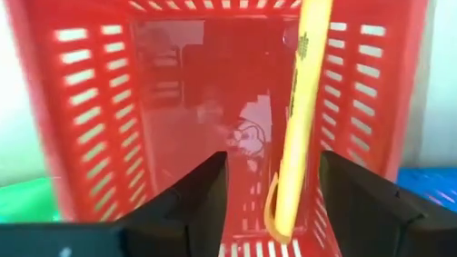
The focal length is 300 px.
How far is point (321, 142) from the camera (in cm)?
14.4
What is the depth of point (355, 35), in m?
0.107
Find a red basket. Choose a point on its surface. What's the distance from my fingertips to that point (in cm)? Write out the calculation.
Where the fingertips would meet: at (276, 166), depth ≈ 11.0 cm
Red basket: at (157, 36), depth ≈ 13.0 cm
Forward = object depth − fingertip depth = 13.0 − 11.0 = 2.0 cm
Right of the fingertips ≈ -5.1 cm
Down from the fingertips ≈ -5.4 cm
Total distance = √(forward² + right² + down²) = √(2.0² + (-5.1)² + (-5.4)²) = 7.7 cm
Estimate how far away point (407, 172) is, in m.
0.158
